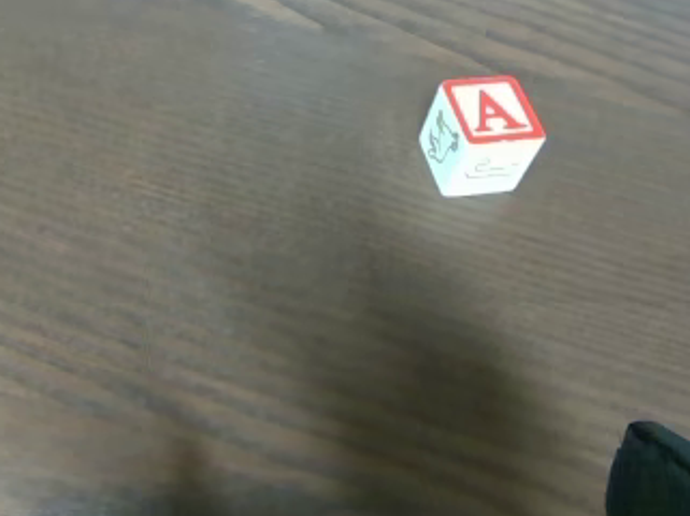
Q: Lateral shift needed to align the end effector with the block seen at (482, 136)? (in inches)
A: right 2.6
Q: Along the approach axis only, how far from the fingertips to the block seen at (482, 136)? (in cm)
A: 14.8
